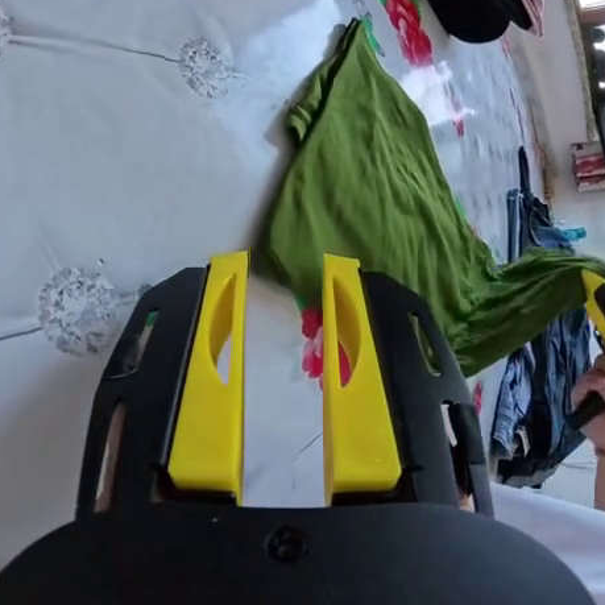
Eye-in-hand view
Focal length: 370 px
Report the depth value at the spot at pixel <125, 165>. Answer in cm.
14.2 cm
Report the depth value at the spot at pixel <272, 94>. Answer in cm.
20.7 cm
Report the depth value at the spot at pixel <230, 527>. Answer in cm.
5.2 cm
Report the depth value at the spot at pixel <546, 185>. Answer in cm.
201.3 cm
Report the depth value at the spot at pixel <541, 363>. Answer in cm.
85.7 cm
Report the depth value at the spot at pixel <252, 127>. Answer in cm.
19.7 cm
